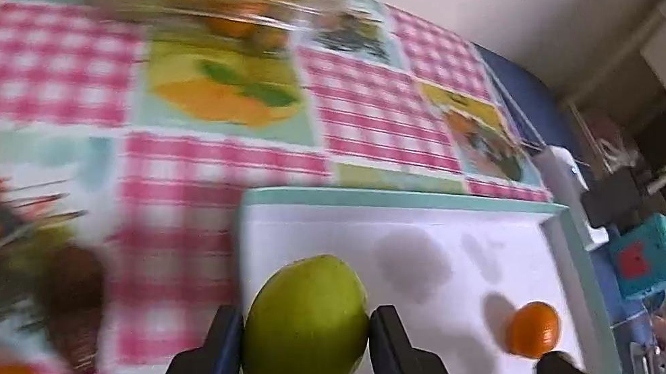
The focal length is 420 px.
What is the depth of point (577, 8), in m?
0.441
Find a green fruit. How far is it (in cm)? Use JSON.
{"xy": [307, 323], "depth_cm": 10.2}
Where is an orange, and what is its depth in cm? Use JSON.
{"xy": [536, 323], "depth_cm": 22.7}
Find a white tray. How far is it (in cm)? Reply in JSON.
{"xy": [457, 263], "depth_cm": 26.1}
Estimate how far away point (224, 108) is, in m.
0.246
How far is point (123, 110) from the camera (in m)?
0.216
